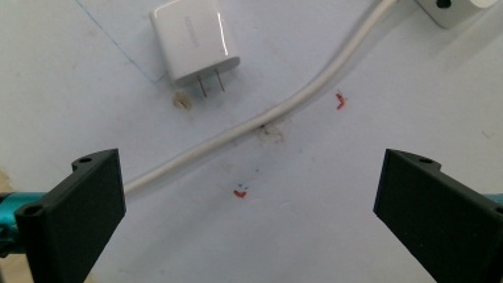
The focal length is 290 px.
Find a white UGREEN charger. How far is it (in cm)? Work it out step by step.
Location: (199, 49)
Edges: (164, 57), (230, 34)
Apparent span = sqrt((230 - 164)^2 + (57 - 34)^2) = 70 px
True span: about 4.4 cm
Depth = focal length * true span / apparent span = 290 * 4.4 / 70 = 18.2 cm
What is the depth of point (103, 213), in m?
0.087
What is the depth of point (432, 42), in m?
0.193
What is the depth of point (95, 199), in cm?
8.2
